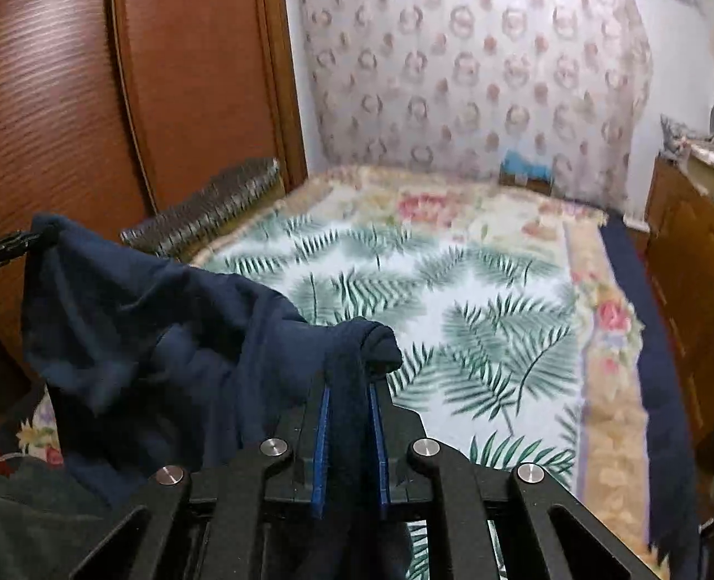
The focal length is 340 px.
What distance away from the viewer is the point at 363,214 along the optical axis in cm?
118.0

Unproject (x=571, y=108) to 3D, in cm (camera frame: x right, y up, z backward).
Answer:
(125.1, 106.0, -150.3)

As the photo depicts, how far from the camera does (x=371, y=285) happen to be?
0.382 meters

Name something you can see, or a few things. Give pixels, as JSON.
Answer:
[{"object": "bed", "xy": [489, 305]}]

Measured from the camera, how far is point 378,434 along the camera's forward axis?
82 millimetres

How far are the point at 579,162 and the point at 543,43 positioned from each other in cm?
74.8

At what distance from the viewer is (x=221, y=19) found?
913 millimetres

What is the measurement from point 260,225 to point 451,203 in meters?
0.919

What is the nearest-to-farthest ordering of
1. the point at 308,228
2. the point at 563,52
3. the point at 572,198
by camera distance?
the point at 308,228 < the point at 563,52 < the point at 572,198

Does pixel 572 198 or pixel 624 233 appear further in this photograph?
pixel 572 198

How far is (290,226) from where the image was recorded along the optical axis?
514 millimetres

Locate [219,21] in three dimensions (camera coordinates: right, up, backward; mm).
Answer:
(-503, 1004, -908)

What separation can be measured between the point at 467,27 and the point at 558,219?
4.394ft

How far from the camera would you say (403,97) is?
1.940 m

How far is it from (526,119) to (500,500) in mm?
2181

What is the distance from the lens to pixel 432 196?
1326 mm

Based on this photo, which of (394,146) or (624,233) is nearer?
(624,233)

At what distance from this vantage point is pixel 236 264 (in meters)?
0.441
